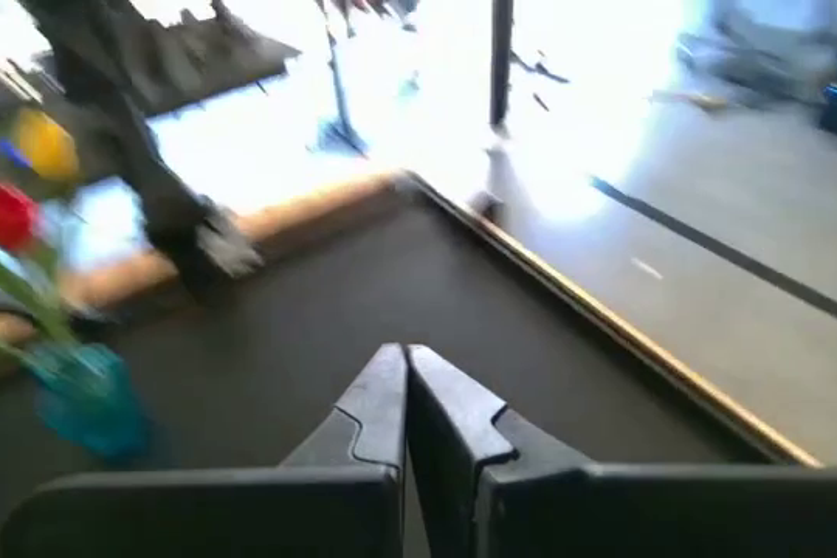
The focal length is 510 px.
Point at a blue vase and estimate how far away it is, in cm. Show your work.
Location: (87, 400)
Endpoints: (87, 344), (91, 450)
Apparent size = √((91 − 87)² + (450 − 344)²) = 106 px
Physical size ≈ 11.1 cm
Distance = focal length × physical size ÷ apparent size = 510 × 11.1 ÷ 106 = 53.4 cm
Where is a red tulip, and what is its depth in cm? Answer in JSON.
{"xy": [11, 222], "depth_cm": 32.6}
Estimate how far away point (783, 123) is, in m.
2.42
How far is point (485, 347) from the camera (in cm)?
58.2
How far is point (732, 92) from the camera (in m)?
2.70
